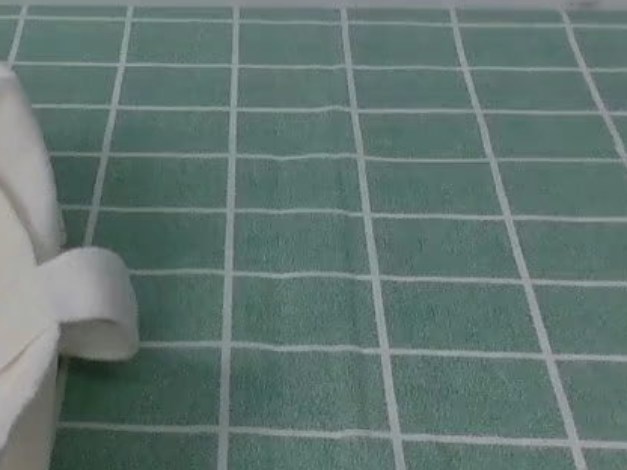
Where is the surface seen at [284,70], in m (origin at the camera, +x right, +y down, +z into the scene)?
(-0.013, -0.070, 0.589)

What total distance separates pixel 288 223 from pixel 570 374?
4.45 inches

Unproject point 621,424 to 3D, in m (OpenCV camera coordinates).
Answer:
(0.086, 0.054, 0.406)

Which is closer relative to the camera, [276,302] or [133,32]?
[276,302]

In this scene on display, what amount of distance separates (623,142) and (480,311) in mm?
139

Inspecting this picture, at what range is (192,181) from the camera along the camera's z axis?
0.50 m

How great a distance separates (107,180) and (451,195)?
125mm

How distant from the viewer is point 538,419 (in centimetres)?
40.2

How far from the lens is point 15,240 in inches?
14.77

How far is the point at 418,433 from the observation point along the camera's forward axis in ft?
1.28

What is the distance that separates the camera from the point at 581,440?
0.40 metres

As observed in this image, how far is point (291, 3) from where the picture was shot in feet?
2.13

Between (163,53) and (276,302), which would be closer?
(276,302)

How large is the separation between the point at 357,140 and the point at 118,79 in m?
0.11

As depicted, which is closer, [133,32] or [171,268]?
[171,268]

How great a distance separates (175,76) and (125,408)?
0.733ft

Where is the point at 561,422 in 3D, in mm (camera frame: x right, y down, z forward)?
(69, 53, 402)

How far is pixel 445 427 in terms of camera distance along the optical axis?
15.55 inches

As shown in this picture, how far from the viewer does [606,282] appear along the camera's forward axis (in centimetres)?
46.8

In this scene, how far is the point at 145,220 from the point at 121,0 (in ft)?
0.66

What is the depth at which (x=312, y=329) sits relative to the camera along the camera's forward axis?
42.9cm
